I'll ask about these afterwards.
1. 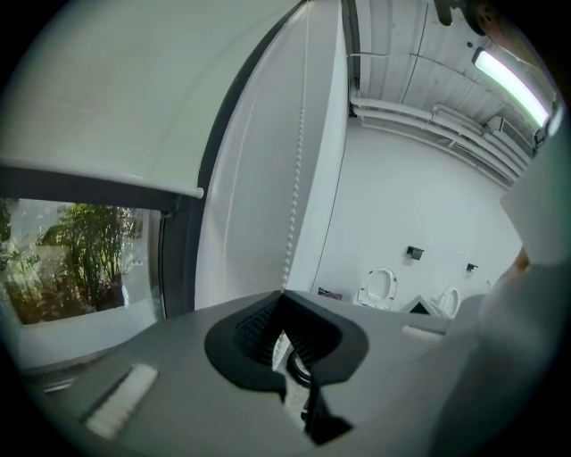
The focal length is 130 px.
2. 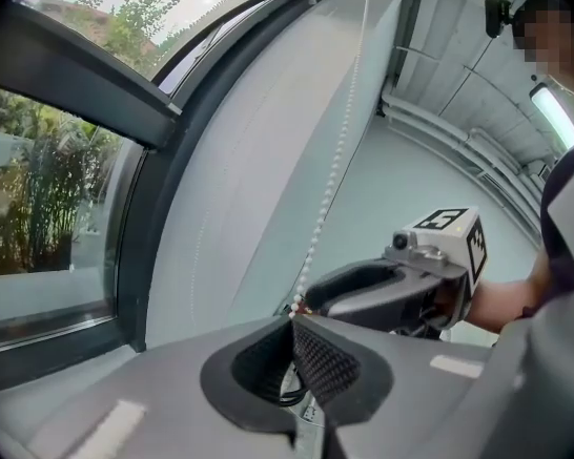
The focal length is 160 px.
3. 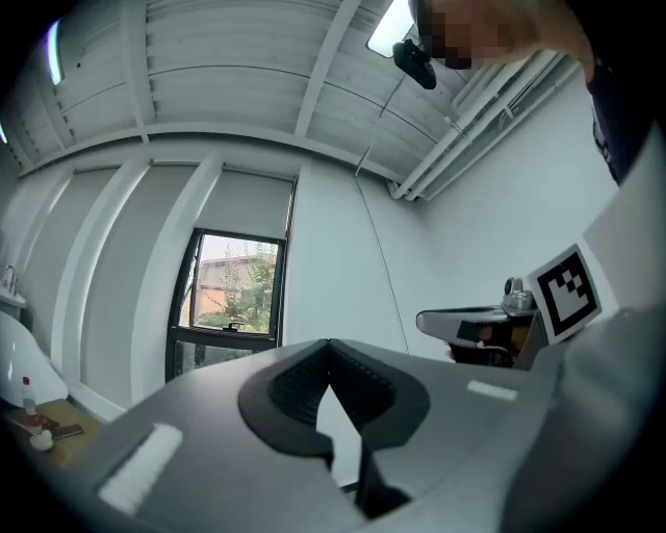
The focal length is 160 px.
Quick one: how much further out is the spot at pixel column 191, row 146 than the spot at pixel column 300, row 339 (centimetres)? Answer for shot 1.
13.0
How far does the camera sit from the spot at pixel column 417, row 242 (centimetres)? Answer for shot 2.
13.5
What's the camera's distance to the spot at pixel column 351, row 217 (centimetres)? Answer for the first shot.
152.8
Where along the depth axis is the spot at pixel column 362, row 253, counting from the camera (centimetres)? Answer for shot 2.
159.4
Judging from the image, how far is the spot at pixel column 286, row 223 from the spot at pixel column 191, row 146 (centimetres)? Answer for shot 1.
23.9
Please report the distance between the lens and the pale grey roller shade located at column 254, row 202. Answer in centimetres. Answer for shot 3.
123.1
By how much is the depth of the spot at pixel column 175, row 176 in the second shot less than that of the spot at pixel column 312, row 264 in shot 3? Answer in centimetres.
69.5
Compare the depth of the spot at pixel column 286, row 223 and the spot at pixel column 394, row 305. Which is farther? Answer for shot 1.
spot at pixel column 394, row 305
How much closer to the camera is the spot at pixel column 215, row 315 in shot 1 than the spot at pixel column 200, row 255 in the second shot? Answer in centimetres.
20.1
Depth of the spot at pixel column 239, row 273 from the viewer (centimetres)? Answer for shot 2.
24.1
